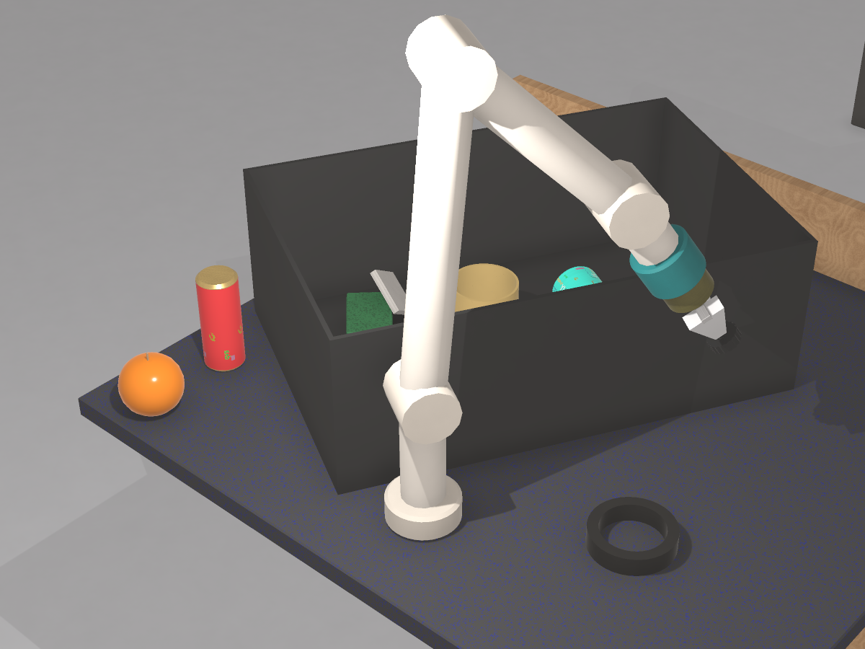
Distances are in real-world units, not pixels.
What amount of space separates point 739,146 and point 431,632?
8.594 feet

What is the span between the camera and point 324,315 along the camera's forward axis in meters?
2.068

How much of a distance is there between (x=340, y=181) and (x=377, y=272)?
0.129 metres

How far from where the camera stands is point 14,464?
2943mm

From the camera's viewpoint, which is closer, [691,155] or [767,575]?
[767,575]

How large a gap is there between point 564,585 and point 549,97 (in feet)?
3.108

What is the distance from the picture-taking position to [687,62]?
4.387 m

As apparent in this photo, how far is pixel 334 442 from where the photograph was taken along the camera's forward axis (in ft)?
5.690

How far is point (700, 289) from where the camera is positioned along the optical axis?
1.648 meters

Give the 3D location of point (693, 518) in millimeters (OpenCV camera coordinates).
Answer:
(297, 221, 1738)

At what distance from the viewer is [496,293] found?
6.531ft

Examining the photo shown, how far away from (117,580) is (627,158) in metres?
1.200

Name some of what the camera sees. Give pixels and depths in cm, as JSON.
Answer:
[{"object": "can", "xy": [220, 318], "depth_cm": 191.8}]

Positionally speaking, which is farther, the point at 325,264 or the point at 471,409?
the point at 325,264

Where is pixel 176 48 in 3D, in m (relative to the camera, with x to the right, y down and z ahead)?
(-0.750, -0.807, 4.479)

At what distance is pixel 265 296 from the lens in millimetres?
1981

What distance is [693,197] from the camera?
208.4 cm

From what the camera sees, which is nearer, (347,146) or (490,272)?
(490,272)
